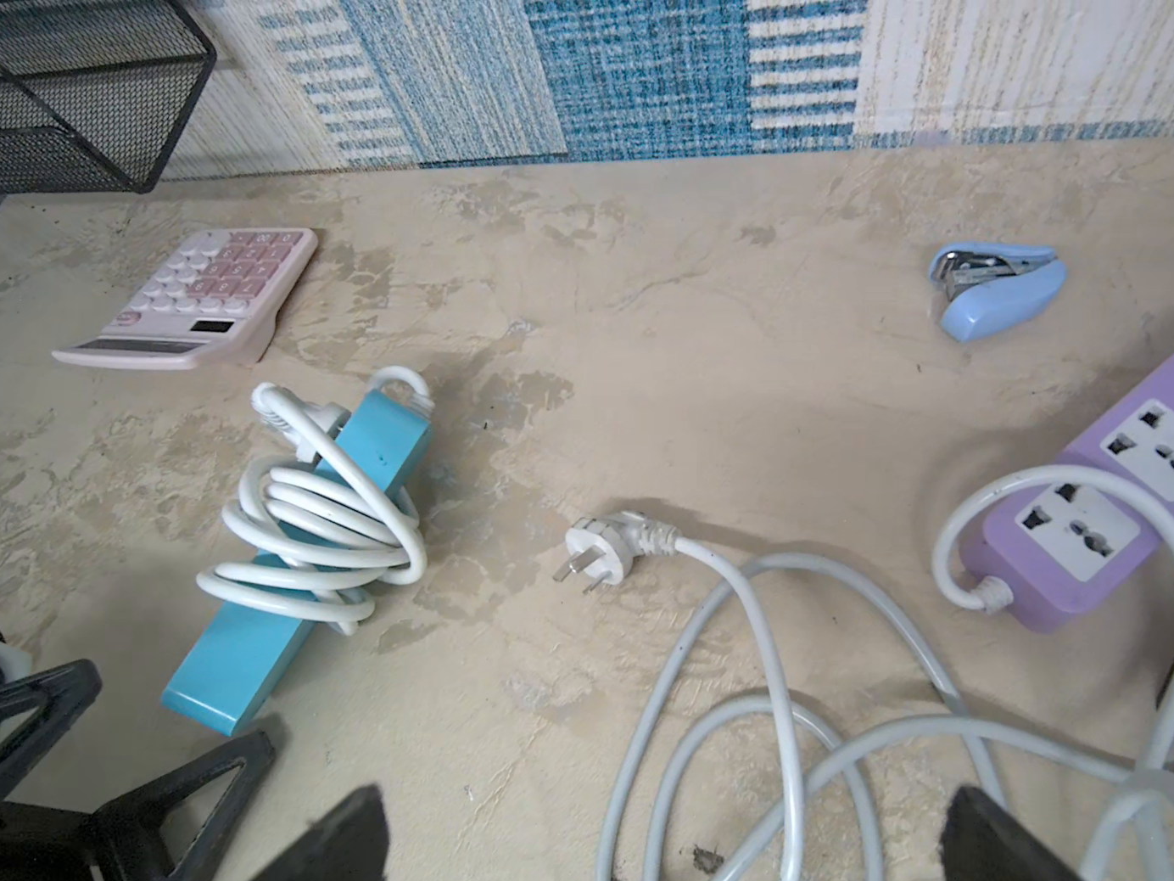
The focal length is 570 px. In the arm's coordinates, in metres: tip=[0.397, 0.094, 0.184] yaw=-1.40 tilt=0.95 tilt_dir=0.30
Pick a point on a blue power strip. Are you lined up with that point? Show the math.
Blue power strip: at (248, 645)
Going straight down, the gripper lands at: (739, 827)
Offset right in the image ≈ -0.215 m
Offset up in the image ≈ 0.065 m
Image right, in the arm's axes = (cos(yaw), sin(yaw)) = (cos(-1.40), sin(-1.40)) = (0.170, -0.985)
Image up, in the arm's axes = (-sin(yaw), cos(yaw)) = (0.985, 0.170)
Move = offset right * image right + offset up * image up = -0.215 * (0.170, -0.985) + 0.065 * (0.985, 0.170) = (0.027, 0.223) m
Target = tip + move = (0.397, 0.094) + (0.027, 0.223) = (0.424, 0.317) m
Length of the move = sqrt(0.027^2 + 0.223^2) = 0.225 m
Lined up (within 0.02 m)? 0.225 >= 0.02, so no
